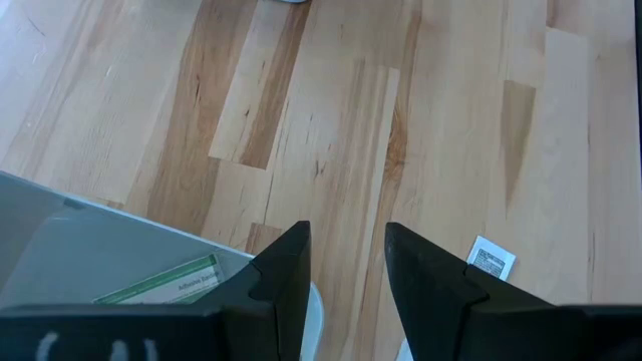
Input: Quick one: fingertip distance to the green-and-white strip @ <177, 286>?
Output: 15.5 centimeters.
